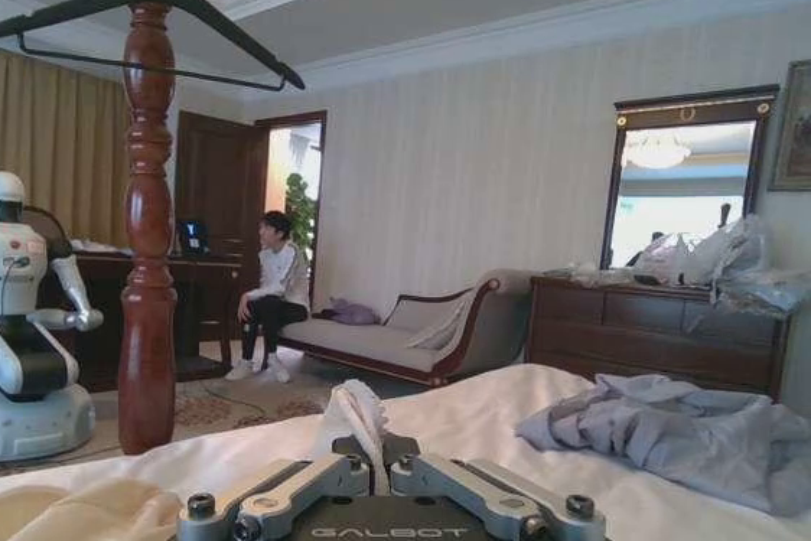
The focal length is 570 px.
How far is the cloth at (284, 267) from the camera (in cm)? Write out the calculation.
Physical span ≈ 40.2 cm
Edge pixels: (279, 297), (289, 241)
Span in pixels = √((289 − 279)² + (297 − 241)²) = 57 px
Depth = focal length × physical span / span in pixels = 570 × 40.2 / 57 = 402.0 cm
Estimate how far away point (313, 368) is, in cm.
441.6
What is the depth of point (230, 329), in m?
4.337
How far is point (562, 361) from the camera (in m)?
3.038
